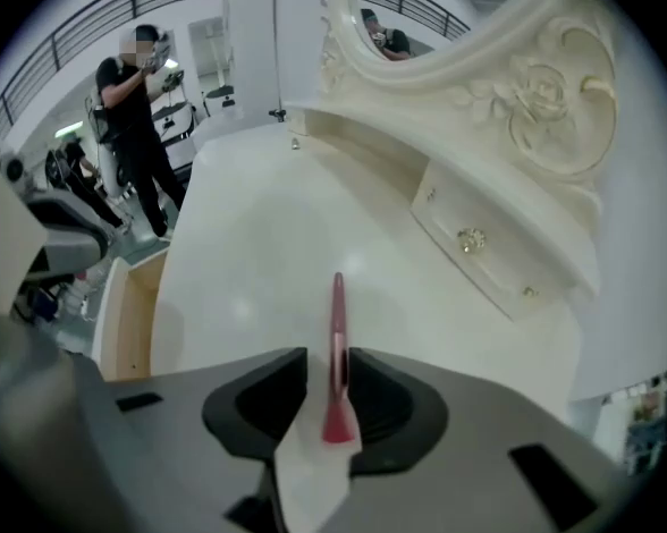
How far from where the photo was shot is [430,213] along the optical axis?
16.7cm

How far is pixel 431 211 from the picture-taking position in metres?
0.17

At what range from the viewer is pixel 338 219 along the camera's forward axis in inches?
7.56

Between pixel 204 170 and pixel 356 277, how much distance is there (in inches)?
16.10

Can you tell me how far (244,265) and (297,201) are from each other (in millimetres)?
112

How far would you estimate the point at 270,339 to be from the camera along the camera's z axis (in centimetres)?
11.6

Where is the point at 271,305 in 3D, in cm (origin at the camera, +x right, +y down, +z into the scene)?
(-5.0, 3.2, 13.1)

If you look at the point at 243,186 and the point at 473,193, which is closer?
the point at 473,193

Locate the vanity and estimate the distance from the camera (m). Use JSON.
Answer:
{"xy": [248, 254], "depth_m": 0.160}

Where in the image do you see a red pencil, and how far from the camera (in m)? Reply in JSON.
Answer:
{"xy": [338, 331], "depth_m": 0.118}

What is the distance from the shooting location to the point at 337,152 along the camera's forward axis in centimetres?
32.1

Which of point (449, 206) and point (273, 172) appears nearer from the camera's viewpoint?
point (449, 206)

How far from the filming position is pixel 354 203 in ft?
0.69

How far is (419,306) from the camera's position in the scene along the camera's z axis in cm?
13.3

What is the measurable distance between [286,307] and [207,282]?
85 millimetres

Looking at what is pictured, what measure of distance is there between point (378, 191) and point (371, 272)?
0.472 feet

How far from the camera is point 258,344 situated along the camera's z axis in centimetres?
11.3

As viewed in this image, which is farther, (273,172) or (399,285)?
(273,172)

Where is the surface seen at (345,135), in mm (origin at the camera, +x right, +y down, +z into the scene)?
(34, -352, 390)
